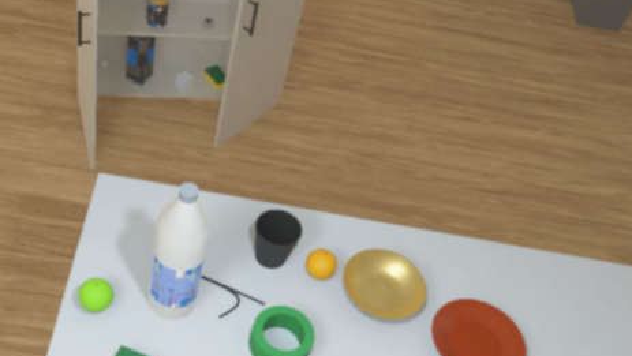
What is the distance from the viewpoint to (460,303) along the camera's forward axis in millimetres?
1623

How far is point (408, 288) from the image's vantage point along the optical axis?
5.335 ft

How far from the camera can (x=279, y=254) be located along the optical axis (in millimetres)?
1551

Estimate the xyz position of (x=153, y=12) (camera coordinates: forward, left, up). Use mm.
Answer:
(2755, 538, 546)

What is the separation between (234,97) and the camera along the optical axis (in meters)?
2.771

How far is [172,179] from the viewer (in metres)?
2.758

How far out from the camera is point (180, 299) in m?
1.428

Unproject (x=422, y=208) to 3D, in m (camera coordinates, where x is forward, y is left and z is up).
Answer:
(2.918, -0.364, -0.106)

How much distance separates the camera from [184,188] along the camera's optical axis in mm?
1278

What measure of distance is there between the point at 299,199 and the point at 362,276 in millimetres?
1205

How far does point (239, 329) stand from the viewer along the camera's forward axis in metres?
1.492

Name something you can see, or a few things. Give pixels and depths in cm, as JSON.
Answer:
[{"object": "cup", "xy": [279, 233], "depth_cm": 162.0}, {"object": "bowl", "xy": [384, 284], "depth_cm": 163.0}]
